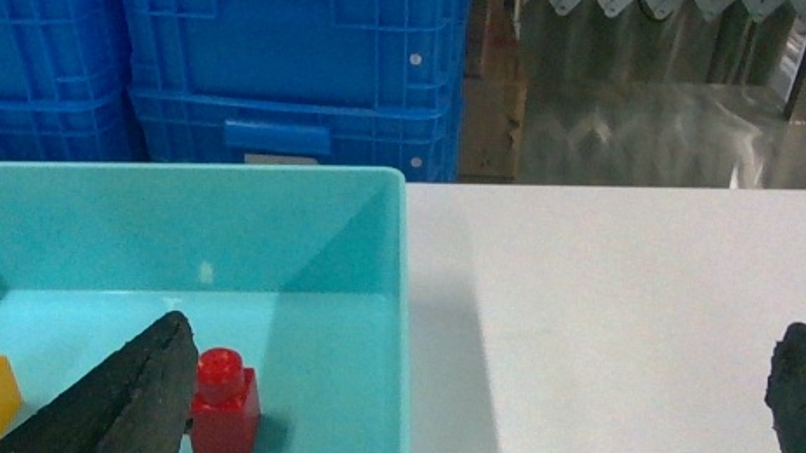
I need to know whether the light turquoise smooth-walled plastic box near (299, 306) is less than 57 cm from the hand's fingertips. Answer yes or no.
yes
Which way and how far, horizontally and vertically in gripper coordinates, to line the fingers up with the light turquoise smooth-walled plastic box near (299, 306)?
left 9.1 cm, down 23.8 cm
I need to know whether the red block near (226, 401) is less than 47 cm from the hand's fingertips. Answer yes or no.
yes
